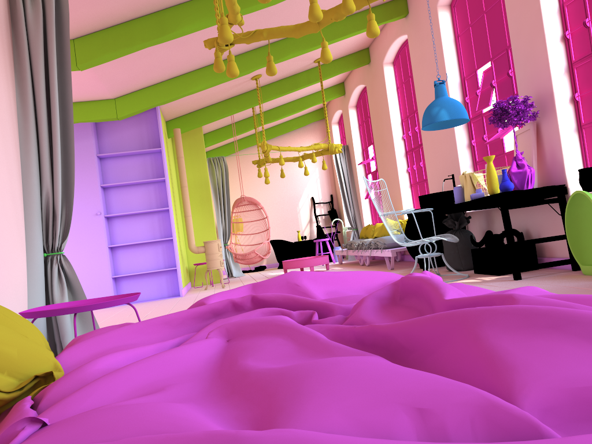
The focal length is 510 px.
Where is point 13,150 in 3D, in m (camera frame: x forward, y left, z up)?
(3.24, 1.78, 0.49)

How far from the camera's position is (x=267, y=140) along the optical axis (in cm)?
1369

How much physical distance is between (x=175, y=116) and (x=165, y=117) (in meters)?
0.24

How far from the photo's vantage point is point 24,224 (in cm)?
326

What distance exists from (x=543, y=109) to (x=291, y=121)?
9.18 m

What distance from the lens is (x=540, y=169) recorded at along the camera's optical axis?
205 inches

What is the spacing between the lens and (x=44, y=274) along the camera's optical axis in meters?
3.42

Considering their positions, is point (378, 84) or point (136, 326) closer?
point (136, 326)

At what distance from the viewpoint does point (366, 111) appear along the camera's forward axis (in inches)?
440

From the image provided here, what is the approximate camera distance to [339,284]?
2.07 meters

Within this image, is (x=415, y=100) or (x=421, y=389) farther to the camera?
(x=415, y=100)

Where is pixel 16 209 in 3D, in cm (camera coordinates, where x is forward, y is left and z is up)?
(316, 172, 11)

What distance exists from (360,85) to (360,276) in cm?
930

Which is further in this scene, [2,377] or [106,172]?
[106,172]

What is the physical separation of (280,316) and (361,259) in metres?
8.17

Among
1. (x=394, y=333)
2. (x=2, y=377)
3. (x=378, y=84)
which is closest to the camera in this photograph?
(x=394, y=333)

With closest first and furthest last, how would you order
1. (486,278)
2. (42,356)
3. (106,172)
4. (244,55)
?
(42,356), (486,278), (244,55), (106,172)

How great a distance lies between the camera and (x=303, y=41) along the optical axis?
7590 mm

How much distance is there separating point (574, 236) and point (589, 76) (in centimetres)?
147

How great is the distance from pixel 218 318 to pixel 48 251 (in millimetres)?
2266

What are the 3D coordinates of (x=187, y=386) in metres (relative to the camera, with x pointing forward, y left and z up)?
(1.03, 0.22, -0.32)

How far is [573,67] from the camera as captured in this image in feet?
15.9

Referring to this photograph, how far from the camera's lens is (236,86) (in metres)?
8.88
